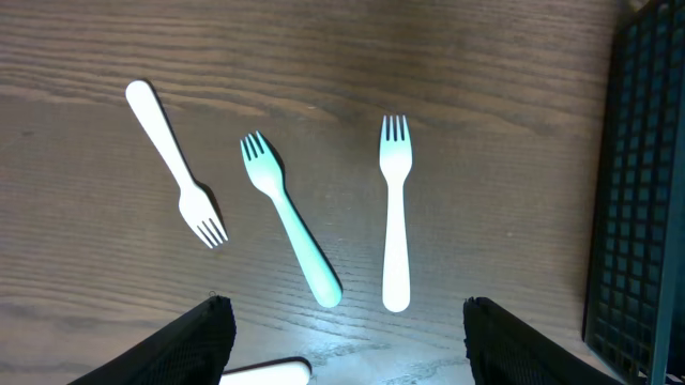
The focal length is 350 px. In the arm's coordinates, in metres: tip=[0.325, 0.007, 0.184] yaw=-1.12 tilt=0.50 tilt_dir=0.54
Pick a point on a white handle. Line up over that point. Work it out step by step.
White handle: at (141, 97)
Spot straight below the gripper: (356, 243)
Offset right in the picture ≈ -0.187 m
Offset up in the picture ≈ 0.124 m
Picture right, in the arm's axes = (cos(yaw), sin(yaw)) = (cos(-1.12), sin(-1.12)) = (0.436, -0.900)
Picture up, in the arm's axes = (-sin(yaw), cos(yaw)) = (0.900, 0.436)
Move = offset right × picture right + offset up × picture up = -0.187 × (0.436, -0.900) + 0.124 × (0.900, 0.436) = (0.030, 0.222) m
Goal = tip + move = (0.325, 0.007) + (0.030, 0.222) = (0.355, 0.229) m
Length of the move = √(0.030² + 0.222²) = 0.224 m
Lined up to begin with (within 0.02 m)? 0.224 ≥ 0.02, so no
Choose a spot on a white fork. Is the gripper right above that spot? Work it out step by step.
White fork: at (396, 142)
Spot straight below the gripper: (356, 243)
Offset right in the picture ≈ 0.032 m
Offset up in the picture ≈ 0.081 m
Picture right, in the arm's axes = (cos(yaw), sin(yaw)) = (cos(-1.12), sin(-1.12)) = (0.436, -0.900)
Picture up, in the arm's axes = (-sin(yaw), cos(yaw)) = (0.900, 0.436)
Move = offset right × picture right + offset up × picture up = 0.032 × (0.436, -0.900) + 0.081 × (0.900, 0.436) = (0.087, 0.007) m
Goal = tip + move = (0.325, 0.007) + (0.087, 0.007) = (0.412, 0.014) m
Length of the move = √(0.087² + 0.007²) = 0.087 m
Lined up (within 0.02 m)? 0.087 ≥ 0.02, so no
